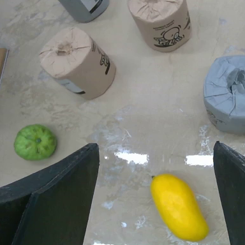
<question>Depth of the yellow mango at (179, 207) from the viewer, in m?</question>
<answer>0.387 m</answer>
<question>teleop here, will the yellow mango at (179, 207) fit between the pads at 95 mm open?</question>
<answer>Yes</answer>
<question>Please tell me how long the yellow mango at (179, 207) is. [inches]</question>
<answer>4.5 in</answer>
